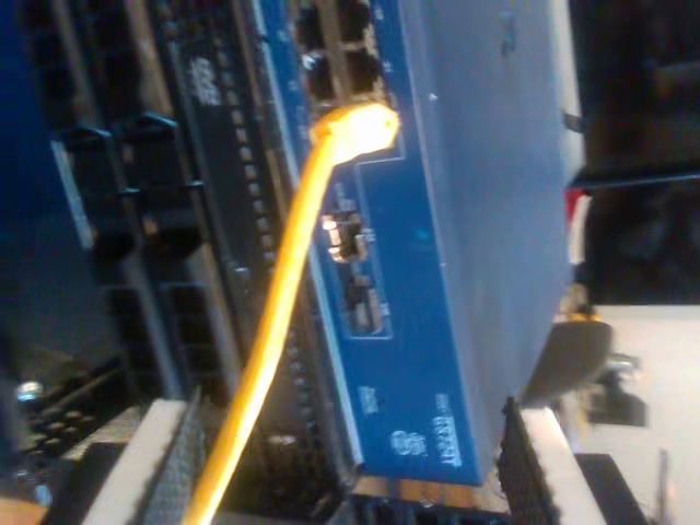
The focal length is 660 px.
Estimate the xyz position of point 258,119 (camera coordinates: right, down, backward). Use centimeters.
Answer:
(-3.0, -4.2, -20.0)

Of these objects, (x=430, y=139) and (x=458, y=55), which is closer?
(x=430, y=139)

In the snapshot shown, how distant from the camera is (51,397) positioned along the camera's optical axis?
14.41 inches

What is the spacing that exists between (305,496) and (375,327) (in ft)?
0.224

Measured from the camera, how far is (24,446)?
1.057 feet

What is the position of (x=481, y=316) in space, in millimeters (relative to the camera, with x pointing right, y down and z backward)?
(44, 20, -235)

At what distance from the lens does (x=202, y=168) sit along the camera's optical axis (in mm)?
214

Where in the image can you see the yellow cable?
(275, 317)

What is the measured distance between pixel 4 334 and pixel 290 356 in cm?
19.1

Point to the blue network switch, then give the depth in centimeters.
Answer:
[470, 219], 22.7 centimeters

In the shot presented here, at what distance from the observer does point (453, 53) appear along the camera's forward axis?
21.9 cm

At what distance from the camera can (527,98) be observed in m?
0.319

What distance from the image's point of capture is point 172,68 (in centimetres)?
20.6

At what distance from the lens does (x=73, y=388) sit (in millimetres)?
379

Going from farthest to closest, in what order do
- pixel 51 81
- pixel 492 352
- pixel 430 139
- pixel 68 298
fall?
pixel 68 298 > pixel 492 352 > pixel 51 81 > pixel 430 139

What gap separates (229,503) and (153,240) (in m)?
0.101

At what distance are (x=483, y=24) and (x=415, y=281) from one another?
111mm

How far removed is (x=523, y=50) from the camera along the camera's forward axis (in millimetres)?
314

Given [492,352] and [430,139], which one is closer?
[430,139]
